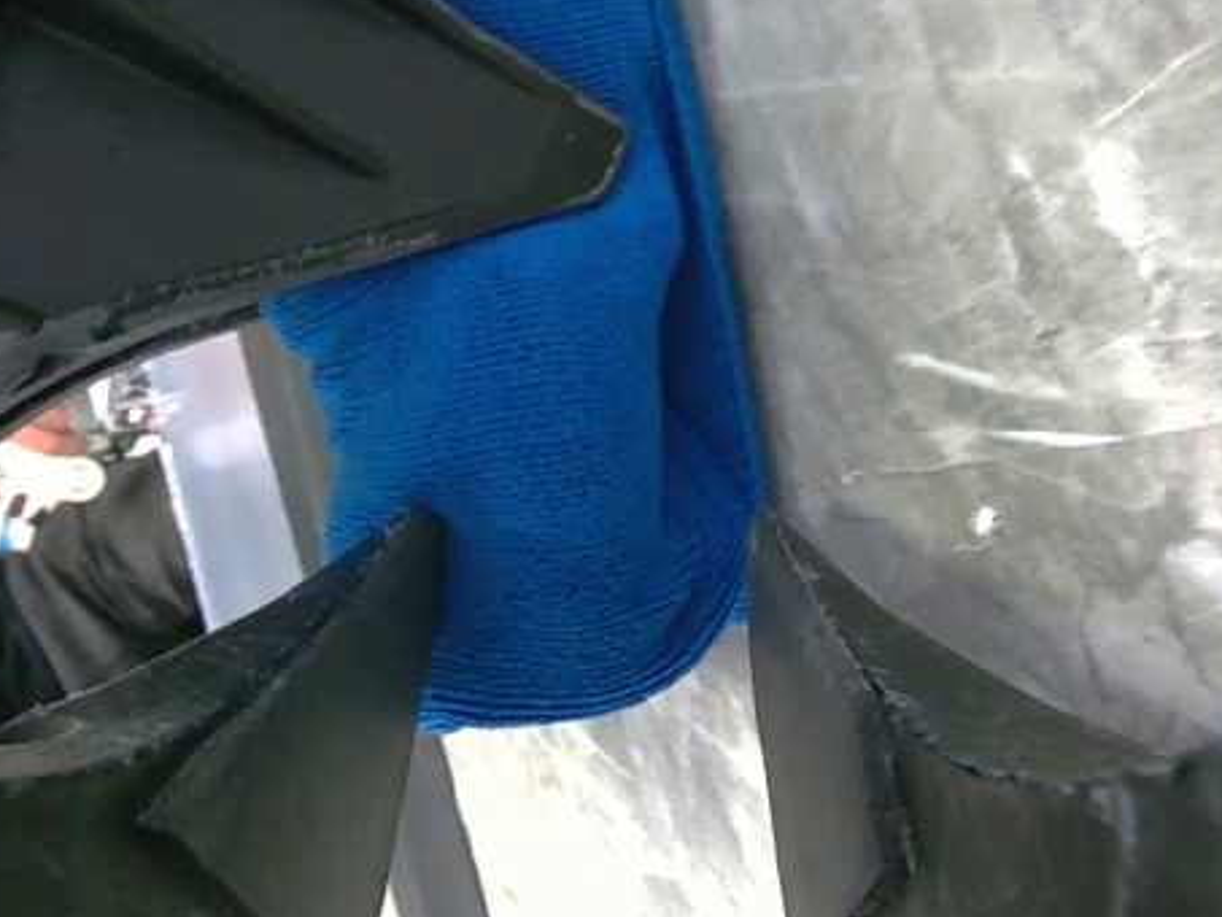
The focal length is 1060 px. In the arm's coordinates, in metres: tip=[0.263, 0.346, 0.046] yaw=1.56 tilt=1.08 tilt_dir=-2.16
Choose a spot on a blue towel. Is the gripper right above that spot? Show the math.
Blue towel: at (535, 384)
Spot straight below the gripper: (587, 535)
Error right in the image ~ -0.003 m
Error up in the image ~ 0.023 m
Image right, in the arm's axes = (cos(yaw), sin(yaw)) = (cos(1.56), sin(1.56)) = (0.011, 1.000)
Image up, in the arm's axes = (-sin(yaw), cos(yaw)) = (-1.000, 0.011)
Move = error right * image right + error up * image up = -0.003 * (0.011, 1.000) + 0.023 * (-1.000, 0.011) = (-0.023, -0.003) m
Target = tip + move = (0.263, 0.346) + (-0.023, -0.003) = (0.240, 0.343) m
Distance to move = sqrt((-0.023)**2 + (-0.003)**2) = 0.023 m
Lined up (within 0.02 m)? 0.023 >= 0.02, so no
